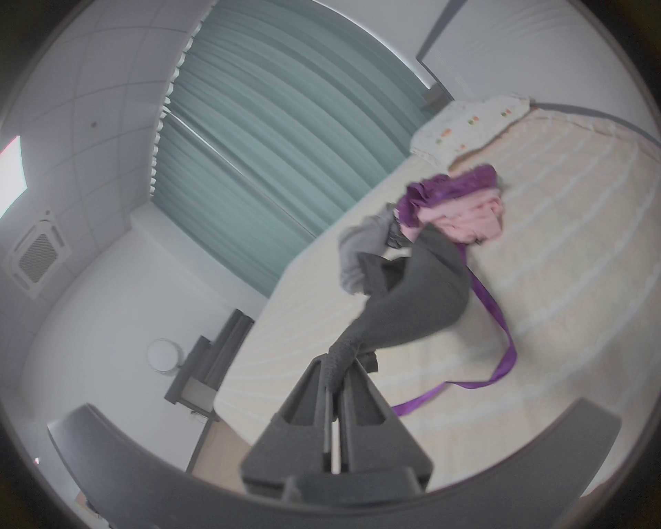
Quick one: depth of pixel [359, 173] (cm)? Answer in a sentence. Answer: Pixel [359, 173] is at a depth of 143.4 cm.
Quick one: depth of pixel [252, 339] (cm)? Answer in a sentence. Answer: Pixel [252, 339] is at a depth of 108.7 cm.
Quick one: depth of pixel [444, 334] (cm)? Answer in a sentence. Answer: Pixel [444, 334] is at a depth of 23.9 cm.
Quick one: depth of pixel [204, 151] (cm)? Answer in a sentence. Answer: Pixel [204, 151] is at a depth of 150.5 cm.
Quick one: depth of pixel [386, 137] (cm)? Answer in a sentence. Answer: Pixel [386, 137] is at a depth of 120.3 cm.
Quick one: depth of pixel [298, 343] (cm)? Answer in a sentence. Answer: Pixel [298, 343] is at a depth of 58.5 cm.
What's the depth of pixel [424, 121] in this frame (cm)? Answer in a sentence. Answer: The depth of pixel [424, 121] is 105.0 cm.
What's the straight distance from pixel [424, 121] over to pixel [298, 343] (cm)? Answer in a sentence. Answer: Pixel [424, 121] and pixel [298, 343] sit about 168.3 cm from each other.
